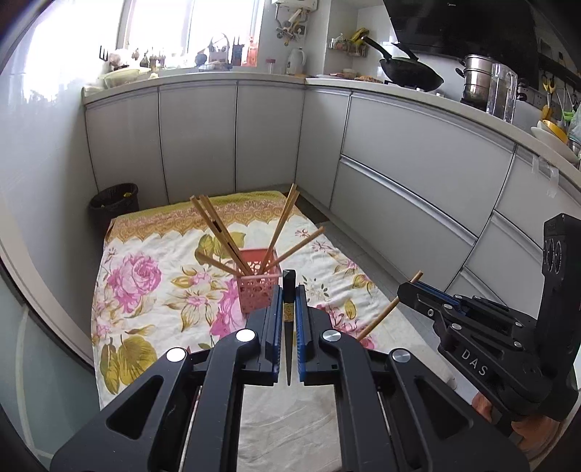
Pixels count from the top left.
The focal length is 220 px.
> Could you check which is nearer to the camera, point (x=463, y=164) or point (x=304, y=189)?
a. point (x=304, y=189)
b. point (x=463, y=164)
b
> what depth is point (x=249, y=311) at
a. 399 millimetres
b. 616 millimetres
a
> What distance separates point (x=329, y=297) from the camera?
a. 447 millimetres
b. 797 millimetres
a
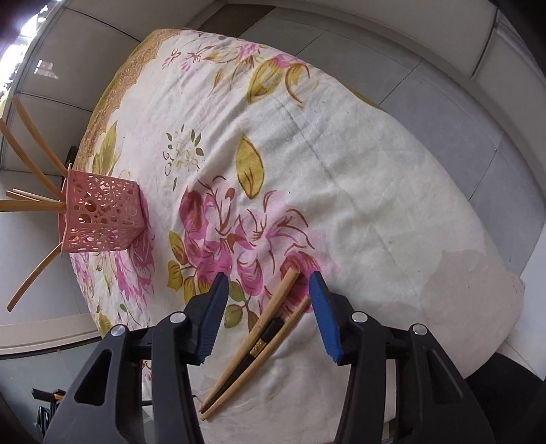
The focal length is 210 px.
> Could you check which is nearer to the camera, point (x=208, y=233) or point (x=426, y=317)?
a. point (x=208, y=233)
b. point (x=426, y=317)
b
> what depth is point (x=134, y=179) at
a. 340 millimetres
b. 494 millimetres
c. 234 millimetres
c
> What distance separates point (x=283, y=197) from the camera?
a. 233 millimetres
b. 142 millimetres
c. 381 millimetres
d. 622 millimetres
b
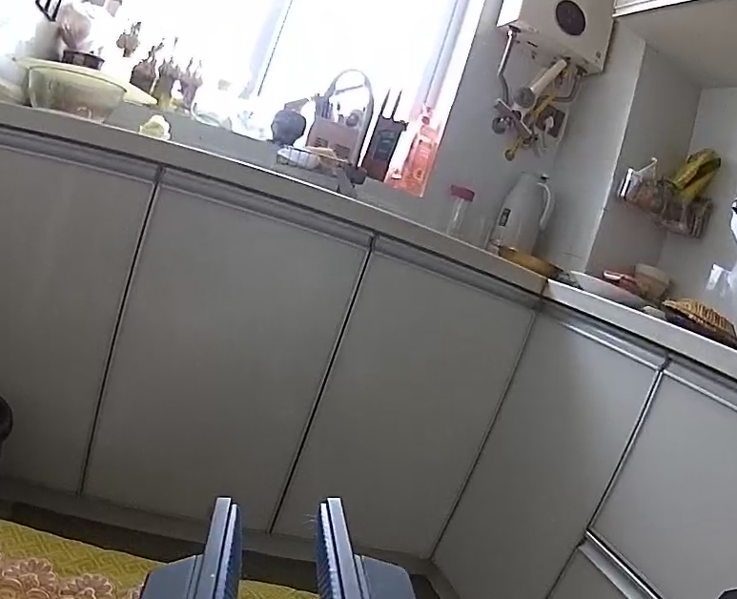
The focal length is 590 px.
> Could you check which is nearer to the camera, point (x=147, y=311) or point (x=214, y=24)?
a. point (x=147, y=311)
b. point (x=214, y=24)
a
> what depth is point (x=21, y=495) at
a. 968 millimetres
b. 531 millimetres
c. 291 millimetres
a
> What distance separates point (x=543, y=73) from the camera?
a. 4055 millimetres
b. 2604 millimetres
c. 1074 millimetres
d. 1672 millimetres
d
